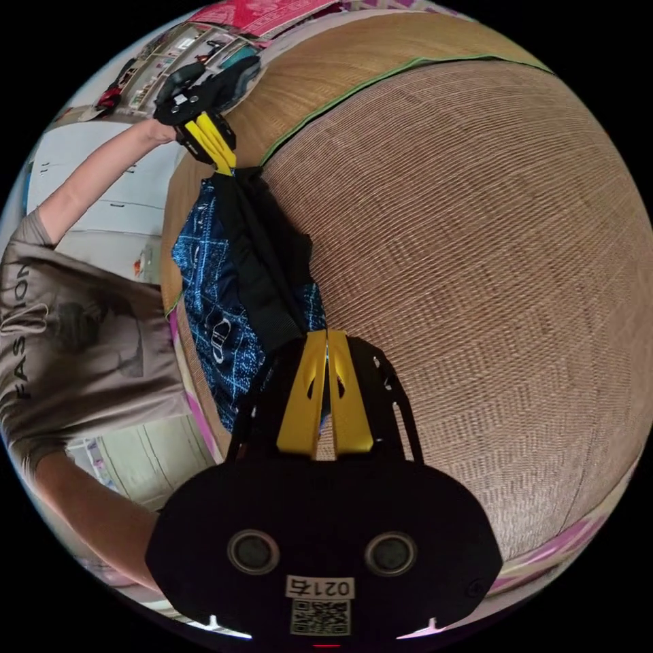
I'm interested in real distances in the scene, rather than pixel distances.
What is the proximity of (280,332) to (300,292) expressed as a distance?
5.2 cm

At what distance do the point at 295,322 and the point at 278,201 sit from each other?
17.3 centimetres

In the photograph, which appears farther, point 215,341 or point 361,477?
point 215,341

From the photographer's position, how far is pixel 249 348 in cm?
25.4

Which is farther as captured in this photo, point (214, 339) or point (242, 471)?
point (214, 339)

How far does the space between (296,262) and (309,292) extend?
0.129 ft

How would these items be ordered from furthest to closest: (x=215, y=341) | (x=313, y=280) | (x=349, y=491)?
1. (x=215, y=341)
2. (x=313, y=280)
3. (x=349, y=491)

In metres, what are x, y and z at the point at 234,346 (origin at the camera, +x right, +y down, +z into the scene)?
(-0.141, 0.020, 0.266)

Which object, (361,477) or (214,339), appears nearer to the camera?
(361,477)

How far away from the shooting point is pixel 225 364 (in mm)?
280

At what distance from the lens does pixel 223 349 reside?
0.277m

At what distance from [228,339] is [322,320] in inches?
6.46

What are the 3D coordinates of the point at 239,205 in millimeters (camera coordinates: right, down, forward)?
(-134, -190, 231)

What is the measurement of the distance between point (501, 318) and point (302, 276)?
0.197 m

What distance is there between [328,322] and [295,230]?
12.0 centimetres

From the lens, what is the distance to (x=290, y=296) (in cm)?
20.6

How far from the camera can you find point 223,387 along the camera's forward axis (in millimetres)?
301

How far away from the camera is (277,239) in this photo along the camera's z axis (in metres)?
0.217

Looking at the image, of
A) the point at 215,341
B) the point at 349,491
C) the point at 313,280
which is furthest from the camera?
the point at 215,341

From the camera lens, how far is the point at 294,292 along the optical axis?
0.209 m

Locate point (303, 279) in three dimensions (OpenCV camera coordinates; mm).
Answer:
(-29, -58, 206)

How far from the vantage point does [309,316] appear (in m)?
0.204

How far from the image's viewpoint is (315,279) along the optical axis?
8.12 inches
